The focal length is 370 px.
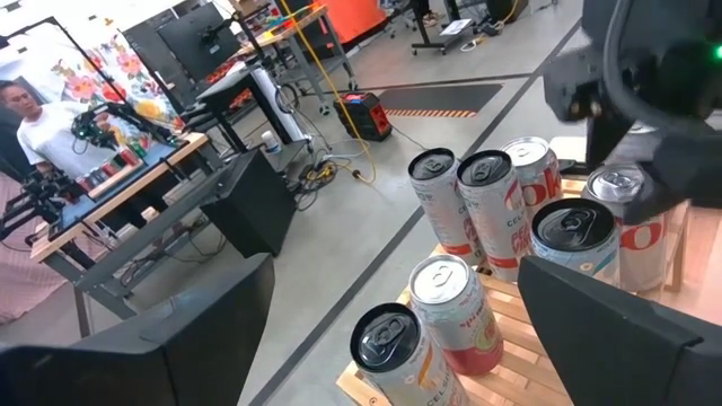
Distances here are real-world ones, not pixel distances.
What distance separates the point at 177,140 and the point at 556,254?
2856 millimetres

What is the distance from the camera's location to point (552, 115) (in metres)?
2.373

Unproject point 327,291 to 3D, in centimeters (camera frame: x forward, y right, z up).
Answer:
(207.1, -20.7, -48.2)

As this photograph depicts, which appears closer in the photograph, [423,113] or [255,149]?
[255,149]

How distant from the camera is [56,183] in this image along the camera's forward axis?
7.690 feet

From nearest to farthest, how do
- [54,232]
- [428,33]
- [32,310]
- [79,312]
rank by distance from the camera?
[54,232] → [79,312] → [32,310] → [428,33]

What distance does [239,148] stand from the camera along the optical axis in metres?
3.207

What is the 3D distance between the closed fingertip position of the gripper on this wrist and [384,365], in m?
0.159

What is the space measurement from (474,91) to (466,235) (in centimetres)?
297.0

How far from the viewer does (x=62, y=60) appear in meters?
2.993

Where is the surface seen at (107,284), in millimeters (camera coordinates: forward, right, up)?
(2539, -1800, -550)

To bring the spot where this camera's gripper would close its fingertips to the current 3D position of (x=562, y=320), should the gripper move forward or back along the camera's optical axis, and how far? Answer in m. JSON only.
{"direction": "back", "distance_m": 0.023}

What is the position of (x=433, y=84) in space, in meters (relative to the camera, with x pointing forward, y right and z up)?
(3.604, 0.687, 1.210)

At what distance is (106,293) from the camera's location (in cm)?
242.9

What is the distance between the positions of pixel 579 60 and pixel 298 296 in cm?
207.1

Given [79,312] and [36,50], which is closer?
[36,50]

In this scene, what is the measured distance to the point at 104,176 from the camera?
256.5cm

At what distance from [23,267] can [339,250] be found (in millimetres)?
3446

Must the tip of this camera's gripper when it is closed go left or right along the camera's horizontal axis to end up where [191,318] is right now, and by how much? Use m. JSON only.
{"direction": "left", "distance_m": 0.042}

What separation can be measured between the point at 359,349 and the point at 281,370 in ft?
5.648

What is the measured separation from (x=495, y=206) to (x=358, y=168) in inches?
105.26

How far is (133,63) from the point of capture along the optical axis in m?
3.323

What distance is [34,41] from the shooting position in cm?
287.0

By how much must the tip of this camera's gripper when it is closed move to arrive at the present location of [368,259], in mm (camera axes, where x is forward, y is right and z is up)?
(2015, 14, -291)

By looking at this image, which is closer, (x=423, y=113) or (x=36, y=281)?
(x=423, y=113)

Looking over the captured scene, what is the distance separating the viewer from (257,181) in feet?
8.360

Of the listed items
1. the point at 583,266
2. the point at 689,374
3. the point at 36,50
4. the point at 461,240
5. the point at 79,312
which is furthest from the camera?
the point at 79,312
